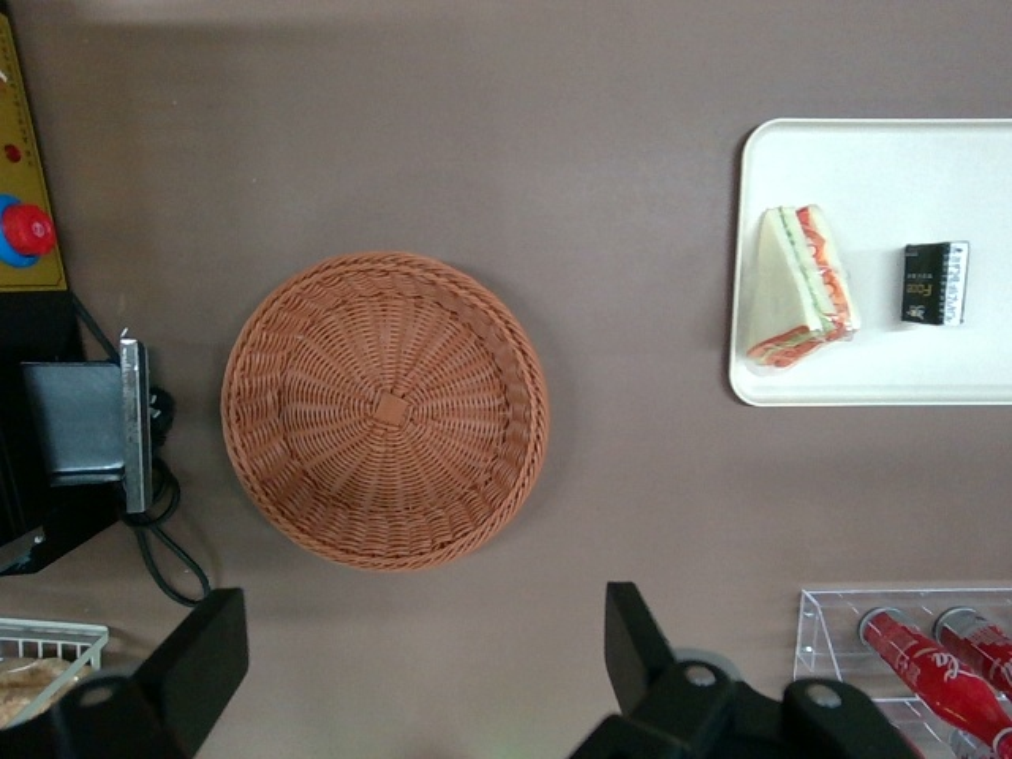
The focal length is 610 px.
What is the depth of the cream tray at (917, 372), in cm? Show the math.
Physical span ~ 26.9 cm
Edges: (869, 120), (869, 405)
Span in pixels = 405 - 120 = 285 px
Depth = focal length * physical span / span in pixels = 610 * 26.9 / 285 = 57.6 cm
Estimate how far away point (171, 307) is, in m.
0.59
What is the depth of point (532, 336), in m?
0.59
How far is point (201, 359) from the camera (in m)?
0.60
